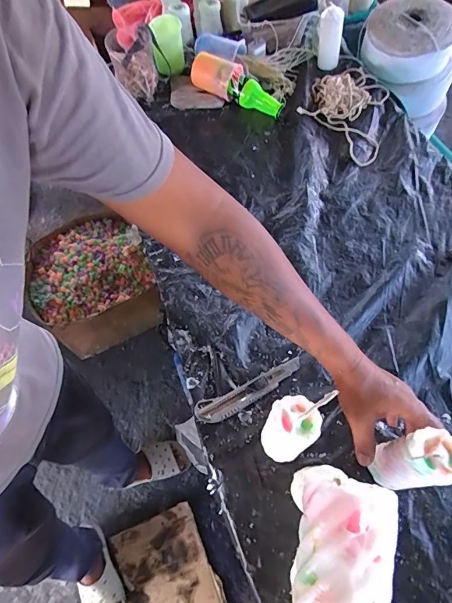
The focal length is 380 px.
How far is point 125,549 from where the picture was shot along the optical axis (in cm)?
106.3

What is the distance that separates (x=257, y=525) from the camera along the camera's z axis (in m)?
0.454

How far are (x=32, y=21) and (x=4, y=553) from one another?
2.215 ft

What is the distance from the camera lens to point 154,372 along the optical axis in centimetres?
128.0

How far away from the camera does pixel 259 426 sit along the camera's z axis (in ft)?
1.668

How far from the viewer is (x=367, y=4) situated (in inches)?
35.79

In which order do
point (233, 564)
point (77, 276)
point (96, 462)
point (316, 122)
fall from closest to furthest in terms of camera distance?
point (316, 122) → point (96, 462) → point (233, 564) → point (77, 276)

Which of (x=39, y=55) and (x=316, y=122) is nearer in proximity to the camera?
(x=39, y=55)

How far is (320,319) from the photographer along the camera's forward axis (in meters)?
0.406

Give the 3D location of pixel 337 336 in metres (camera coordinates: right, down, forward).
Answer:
(0.124, 0.039, 0.419)

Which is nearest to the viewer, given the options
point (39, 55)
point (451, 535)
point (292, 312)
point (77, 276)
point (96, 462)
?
point (39, 55)

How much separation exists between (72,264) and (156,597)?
39.41 inches

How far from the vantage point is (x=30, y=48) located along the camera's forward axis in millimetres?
215

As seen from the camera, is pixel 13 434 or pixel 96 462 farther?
pixel 96 462

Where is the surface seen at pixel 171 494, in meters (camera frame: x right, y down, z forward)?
(-0.164, 0.579, 1.131)

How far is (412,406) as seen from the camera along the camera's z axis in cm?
40.5

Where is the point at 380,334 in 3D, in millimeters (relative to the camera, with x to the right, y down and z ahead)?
(233, 50, 570)

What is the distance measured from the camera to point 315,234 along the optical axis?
0.654 metres

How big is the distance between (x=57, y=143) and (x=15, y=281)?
0.131 metres

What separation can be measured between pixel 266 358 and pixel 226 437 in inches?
4.97

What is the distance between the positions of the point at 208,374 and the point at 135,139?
0.353m

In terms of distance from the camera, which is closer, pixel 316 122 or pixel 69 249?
pixel 316 122
